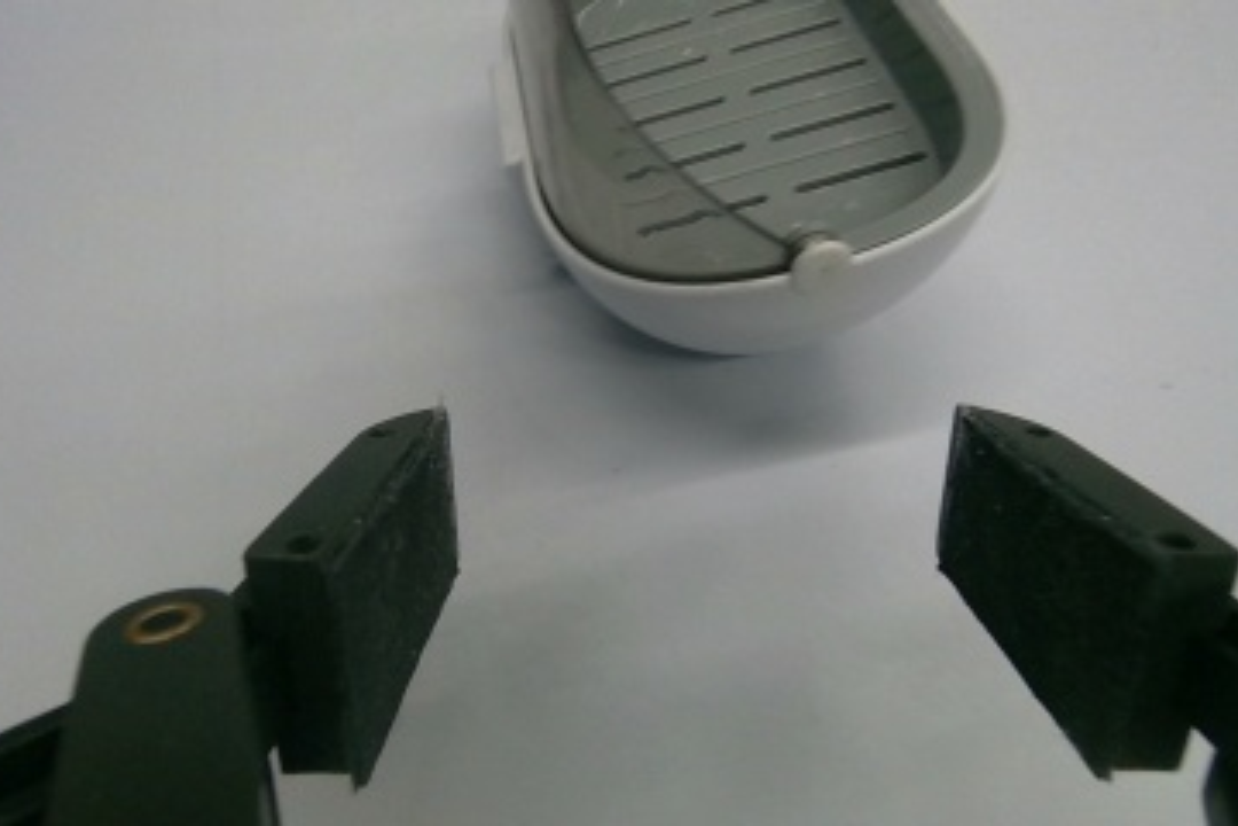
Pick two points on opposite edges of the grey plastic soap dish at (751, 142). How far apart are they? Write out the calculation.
Physical size ≈ 8.4 cm
Opposite edges: (524, 177), (992, 177)
Apparent size = 992 - 524 = 468 px
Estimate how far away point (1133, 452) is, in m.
0.162
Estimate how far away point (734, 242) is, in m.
0.126
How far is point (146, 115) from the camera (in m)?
0.196
